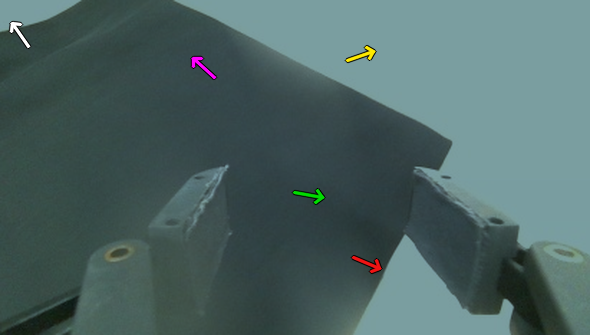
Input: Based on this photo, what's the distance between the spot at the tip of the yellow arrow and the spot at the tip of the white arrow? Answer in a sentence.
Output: From the spot at the tip of the yellow arrow to the spot at the tip of the white arrow it is 29.5 centimetres.
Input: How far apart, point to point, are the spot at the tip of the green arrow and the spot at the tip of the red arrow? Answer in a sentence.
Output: Taking depth into account, the spot at the tip of the green arrow and the spot at the tip of the red arrow are 4.8 centimetres apart.
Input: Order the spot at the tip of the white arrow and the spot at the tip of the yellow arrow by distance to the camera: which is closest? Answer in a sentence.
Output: Between the spot at the tip of the white arrow and the spot at the tip of the yellow arrow, the lens is nearest to the spot at the tip of the yellow arrow.
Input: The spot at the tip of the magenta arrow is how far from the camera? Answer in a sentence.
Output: The camera is separated from the spot at the tip of the magenta arrow by 23.6 centimetres.
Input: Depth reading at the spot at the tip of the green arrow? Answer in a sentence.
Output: The z-distance from the camera to the spot at the tip of the green arrow is 17.6 centimetres.
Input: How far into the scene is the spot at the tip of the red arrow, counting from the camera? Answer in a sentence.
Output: The spot at the tip of the red arrow appears at a camera distance of 15.5 centimetres.
